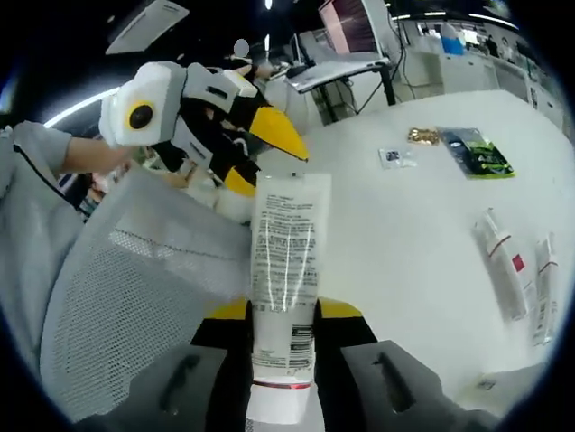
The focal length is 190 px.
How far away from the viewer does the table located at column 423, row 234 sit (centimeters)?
Roughly 16.9 centimetres.
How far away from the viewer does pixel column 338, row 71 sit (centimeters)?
Roughly 36.0 centimetres.
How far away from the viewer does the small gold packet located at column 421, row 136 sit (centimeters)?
Roughly 27.0 centimetres.
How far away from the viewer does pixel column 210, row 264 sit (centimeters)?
Roughly 22.1 centimetres.
